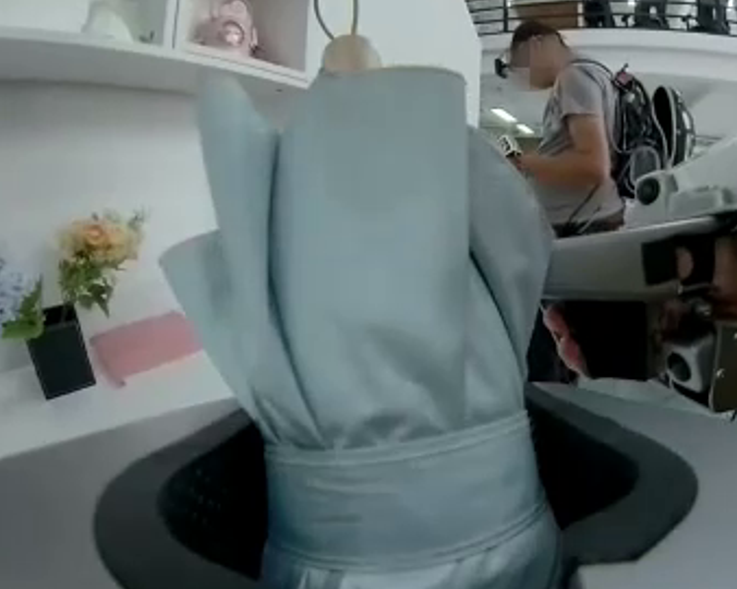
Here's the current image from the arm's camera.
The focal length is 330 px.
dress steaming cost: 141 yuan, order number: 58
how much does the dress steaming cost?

141 yuan

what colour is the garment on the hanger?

it's a pale greyish blue.

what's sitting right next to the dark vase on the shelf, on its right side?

a flat pink item

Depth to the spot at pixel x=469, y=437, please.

About 0.082 meters

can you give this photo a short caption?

clothing on a hanger in a bright white room

